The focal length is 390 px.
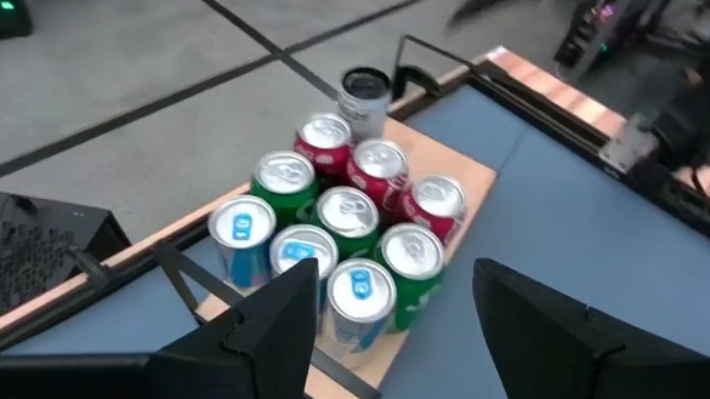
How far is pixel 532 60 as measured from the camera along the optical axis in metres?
2.37

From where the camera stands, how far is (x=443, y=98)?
75.1 cm

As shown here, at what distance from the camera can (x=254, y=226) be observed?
31.5cm

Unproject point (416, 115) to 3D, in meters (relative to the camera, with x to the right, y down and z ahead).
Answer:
(0.112, -0.151, 0.710)

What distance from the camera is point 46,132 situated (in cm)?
160.5

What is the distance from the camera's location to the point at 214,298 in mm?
418

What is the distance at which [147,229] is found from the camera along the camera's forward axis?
4.533 feet

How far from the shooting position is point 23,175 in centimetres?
147.1

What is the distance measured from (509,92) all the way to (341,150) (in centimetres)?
50.5

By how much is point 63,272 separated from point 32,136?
1.21m

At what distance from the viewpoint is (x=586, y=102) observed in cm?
80.4

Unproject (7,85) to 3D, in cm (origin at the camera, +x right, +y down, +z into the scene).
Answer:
(-152.7, -50.1, 173.9)

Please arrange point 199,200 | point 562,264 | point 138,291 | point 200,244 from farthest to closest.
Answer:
1. point 199,200
2. point 562,264
3. point 200,244
4. point 138,291

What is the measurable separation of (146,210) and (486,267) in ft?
5.08

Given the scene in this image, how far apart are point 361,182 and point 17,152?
1754 millimetres

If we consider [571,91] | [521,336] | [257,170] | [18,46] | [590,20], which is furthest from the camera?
[590,20]

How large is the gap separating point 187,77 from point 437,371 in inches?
73.63

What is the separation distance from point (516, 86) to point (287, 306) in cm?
81.7

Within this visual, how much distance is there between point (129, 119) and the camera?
66.36 inches

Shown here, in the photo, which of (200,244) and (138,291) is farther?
(200,244)

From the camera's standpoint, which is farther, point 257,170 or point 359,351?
point 257,170

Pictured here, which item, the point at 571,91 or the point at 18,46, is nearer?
the point at 571,91

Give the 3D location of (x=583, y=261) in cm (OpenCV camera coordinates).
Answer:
(33.1, 9.0, 56.1)
